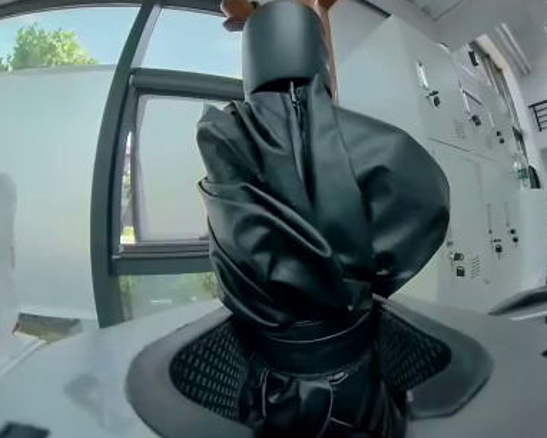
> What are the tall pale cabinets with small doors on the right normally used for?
Storing belongings securely
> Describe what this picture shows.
A bundle of shiny black folded material with a dark cylindrical top stands upright in front of the camera, in a room with a dark-framed window on the left and pale lockers on the right.
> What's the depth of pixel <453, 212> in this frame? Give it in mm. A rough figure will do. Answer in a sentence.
The camera is separated from pixel <453, 212> by 456 mm.
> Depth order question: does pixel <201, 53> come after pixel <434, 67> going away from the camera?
yes
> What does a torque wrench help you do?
It helps you tighten a bolt or nut to a specific torque.
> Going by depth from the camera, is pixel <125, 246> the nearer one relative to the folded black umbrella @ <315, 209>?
no
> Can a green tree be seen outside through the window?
Yes, at the upper left.
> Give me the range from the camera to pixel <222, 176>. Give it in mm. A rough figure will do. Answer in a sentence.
The distance between the camera and pixel <222, 176> comes out to 90 mm.
